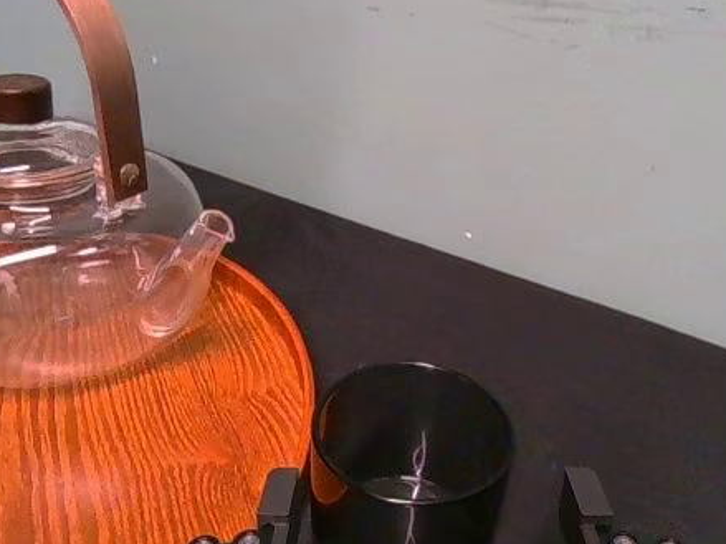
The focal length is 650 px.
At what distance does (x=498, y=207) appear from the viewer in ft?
1.359

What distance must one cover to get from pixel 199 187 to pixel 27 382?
0.264 meters

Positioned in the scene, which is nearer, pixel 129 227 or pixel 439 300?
pixel 129 227

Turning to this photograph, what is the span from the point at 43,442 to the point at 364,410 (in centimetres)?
13.7

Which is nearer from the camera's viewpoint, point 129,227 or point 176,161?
point 129,227

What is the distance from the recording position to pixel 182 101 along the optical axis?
0.545 meters

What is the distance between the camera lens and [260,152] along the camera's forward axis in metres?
0.515

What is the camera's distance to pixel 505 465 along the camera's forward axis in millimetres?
195

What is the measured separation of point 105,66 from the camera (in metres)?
0.252

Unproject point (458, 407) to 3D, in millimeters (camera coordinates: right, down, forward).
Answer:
(35, 50, 236)

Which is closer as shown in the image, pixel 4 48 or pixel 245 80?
pixel 245 80

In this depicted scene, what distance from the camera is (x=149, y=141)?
58.7 cm

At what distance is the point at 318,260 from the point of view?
42.6 centimetres

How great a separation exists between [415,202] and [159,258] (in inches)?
8.18

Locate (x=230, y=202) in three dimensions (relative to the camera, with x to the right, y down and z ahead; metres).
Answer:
(-0.099, -0.052, 0.500)

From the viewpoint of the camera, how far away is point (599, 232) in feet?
1.253

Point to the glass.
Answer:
(409, 481)

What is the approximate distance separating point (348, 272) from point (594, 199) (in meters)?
0.156
